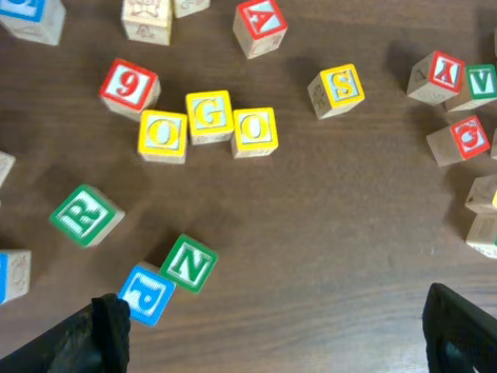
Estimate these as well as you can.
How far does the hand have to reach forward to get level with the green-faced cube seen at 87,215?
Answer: 12.0 centimeters
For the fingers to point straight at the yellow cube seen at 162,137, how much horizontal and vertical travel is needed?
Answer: 7.0 centimeters left; 0.1 centimeters up
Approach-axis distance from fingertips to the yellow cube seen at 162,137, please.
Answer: 15.6 centimeters
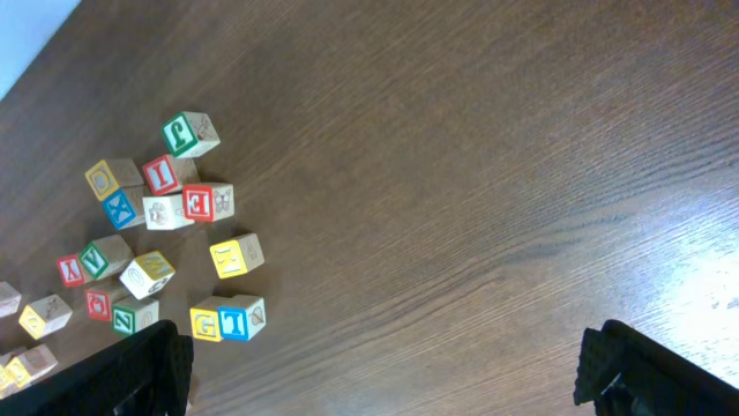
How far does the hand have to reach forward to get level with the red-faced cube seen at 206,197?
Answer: 22.3 centimeters
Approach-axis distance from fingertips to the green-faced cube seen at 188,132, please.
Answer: 24.0 centimeters
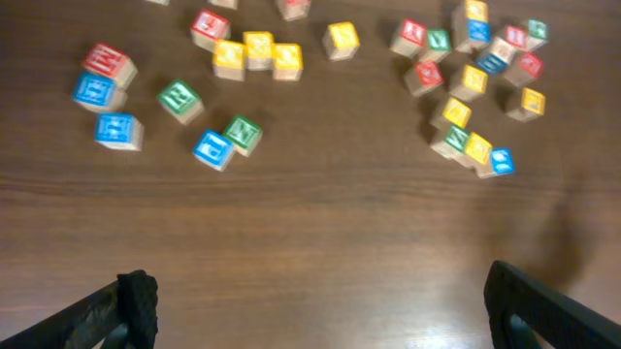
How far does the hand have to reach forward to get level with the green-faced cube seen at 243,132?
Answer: 25.2 centimeters
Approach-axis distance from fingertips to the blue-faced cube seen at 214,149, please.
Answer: 23.5 centimeters
